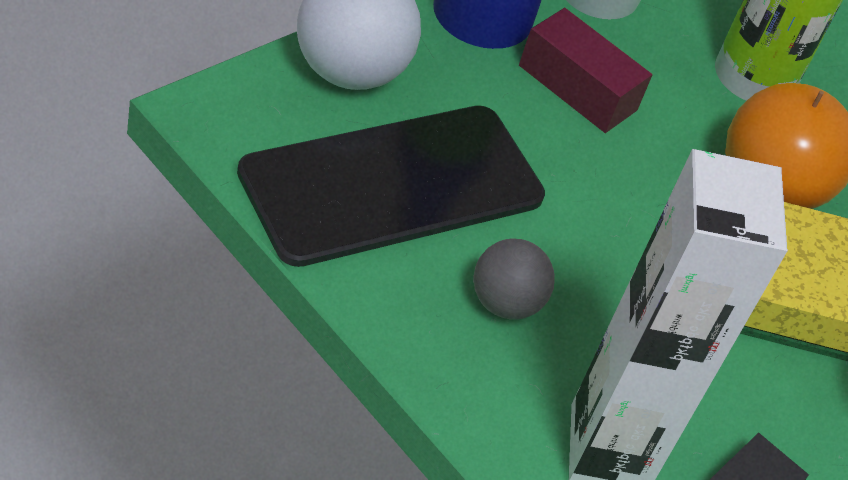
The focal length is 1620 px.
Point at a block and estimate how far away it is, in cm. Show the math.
Location: (585, 69)
Opposite edges: (531, 29), (637, 110)
Span in the image = sqrt((637 - 531)^2 + (110 - 29)^2) = 133 px
Real span ≈ 7.5 cm
Depth = focal length * real span / span in the image = 1620 * 7.5 / 133 = 91.4 cm
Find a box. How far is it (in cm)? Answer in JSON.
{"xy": [678, 316], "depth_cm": 65.3}
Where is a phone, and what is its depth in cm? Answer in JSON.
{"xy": [388, 184], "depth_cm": 83.7}
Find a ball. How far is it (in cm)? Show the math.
Location: (514, 279)
Opposite edges: (474, 279), (554, 279)
Span in the image = 554 - 474 = 80 px
Real span ≈ 3.9 cm
Depth = focal length * real span / span in the image = 1620 * 3.9 / 80 = 79.0 cm
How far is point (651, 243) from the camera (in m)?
0.681
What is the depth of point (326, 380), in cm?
168.3
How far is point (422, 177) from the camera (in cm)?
84.5
